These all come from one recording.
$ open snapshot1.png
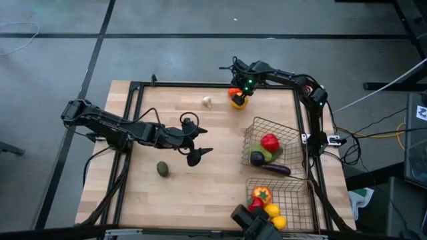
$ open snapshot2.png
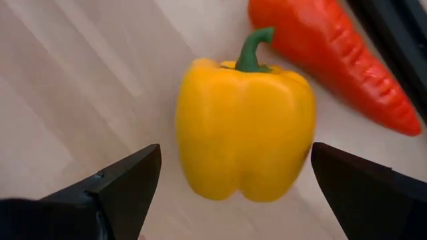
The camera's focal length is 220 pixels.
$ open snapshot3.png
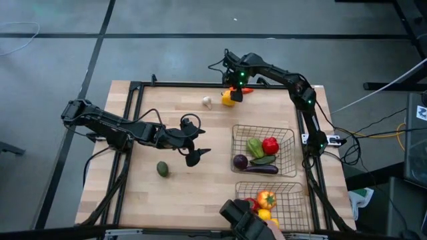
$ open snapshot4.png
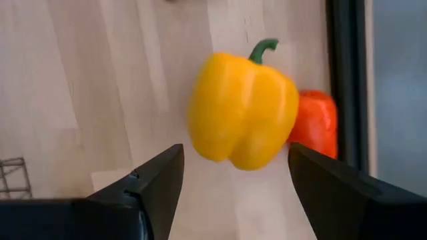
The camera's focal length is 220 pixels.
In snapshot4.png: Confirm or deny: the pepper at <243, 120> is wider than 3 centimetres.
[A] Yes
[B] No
A
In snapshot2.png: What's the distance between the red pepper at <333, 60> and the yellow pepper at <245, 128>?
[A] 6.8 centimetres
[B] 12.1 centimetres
A
